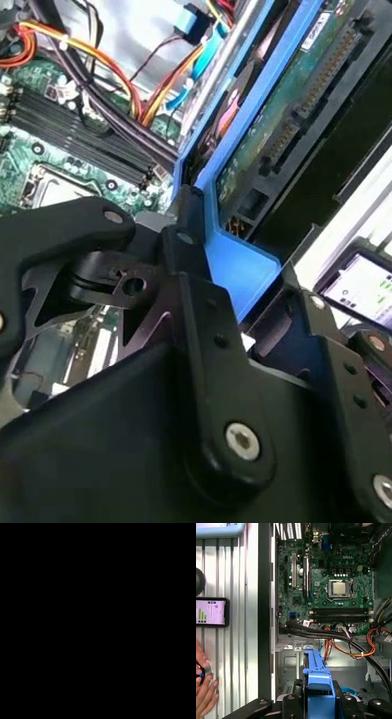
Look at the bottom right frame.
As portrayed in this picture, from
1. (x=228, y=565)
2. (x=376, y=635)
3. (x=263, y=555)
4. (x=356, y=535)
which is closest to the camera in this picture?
(x=263, y=555)

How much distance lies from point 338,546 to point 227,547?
11.84 inches

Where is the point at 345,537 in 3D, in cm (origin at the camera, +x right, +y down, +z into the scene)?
(11.1, -18.1, 34.0)

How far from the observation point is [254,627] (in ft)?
1.457

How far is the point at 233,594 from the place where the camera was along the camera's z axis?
1.478 feet

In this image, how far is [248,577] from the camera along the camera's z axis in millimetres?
449

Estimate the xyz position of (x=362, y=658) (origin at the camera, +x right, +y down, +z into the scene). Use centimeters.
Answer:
(18.2, 10.1, 41.5)

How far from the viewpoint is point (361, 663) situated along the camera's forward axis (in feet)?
1.358

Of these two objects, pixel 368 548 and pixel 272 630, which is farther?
pixel 368 548

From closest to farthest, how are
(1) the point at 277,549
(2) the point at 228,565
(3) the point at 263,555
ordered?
(3) the point at 263,555
(1) the point at 277,549
(2) the point at 228,565

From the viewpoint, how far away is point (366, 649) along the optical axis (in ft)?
1.314

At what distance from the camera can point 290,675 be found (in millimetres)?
425

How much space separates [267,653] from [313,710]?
0.159m

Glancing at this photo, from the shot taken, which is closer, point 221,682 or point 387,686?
point 387,686

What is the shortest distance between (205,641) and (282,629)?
222mm

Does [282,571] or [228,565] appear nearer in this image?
[282,571]

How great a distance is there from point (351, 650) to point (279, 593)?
8.87 inches

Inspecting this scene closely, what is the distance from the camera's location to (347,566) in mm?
409

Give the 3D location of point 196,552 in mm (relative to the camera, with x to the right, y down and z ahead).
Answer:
(-268, -189, 464)

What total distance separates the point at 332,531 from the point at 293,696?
0.339 meters

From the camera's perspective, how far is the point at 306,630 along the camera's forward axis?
0.343 meters

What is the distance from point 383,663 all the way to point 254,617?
1.180 ft

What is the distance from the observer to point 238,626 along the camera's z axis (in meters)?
0.448
